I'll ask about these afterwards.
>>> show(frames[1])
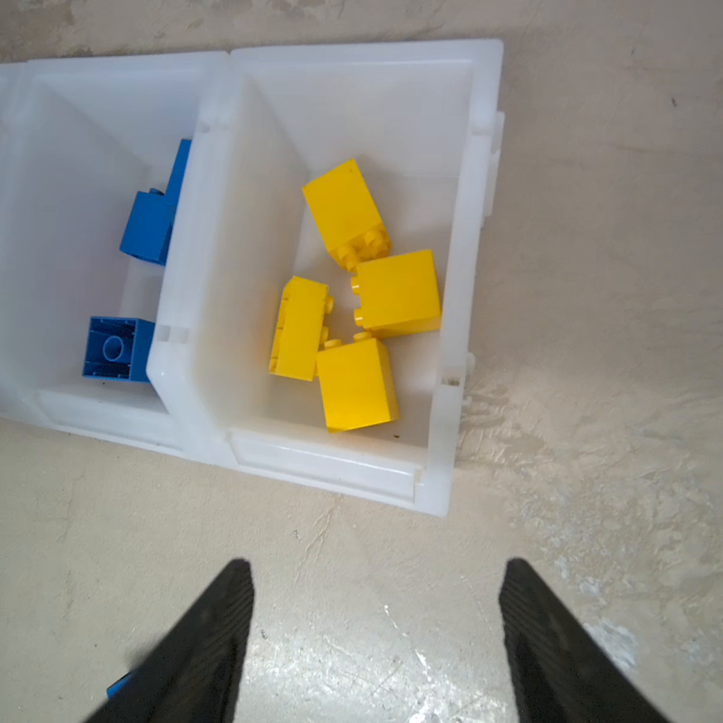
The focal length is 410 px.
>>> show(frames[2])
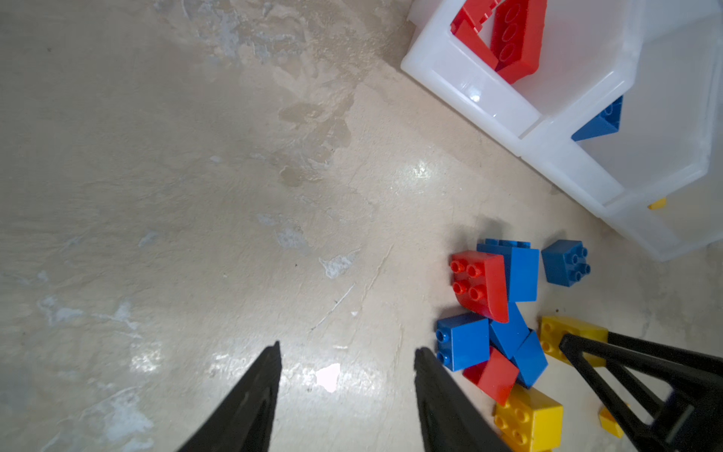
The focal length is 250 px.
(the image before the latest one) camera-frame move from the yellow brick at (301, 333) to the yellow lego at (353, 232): 1.1 inches to the right, 1.9 inches up and 0.0 inches back
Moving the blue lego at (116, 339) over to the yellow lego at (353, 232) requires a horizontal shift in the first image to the right.
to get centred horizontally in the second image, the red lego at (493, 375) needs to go left.
